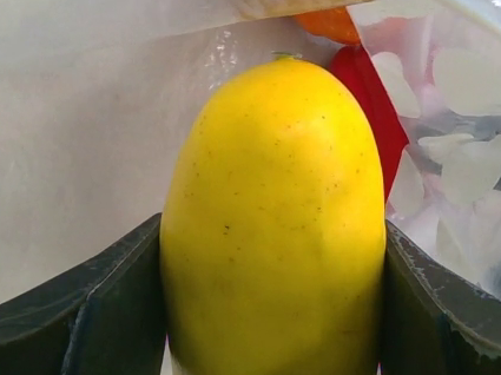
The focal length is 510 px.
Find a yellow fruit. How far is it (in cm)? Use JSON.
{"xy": [274, 211], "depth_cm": 10.1}
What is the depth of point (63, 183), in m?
0.199
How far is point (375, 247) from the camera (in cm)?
11.2
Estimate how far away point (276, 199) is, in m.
0.101
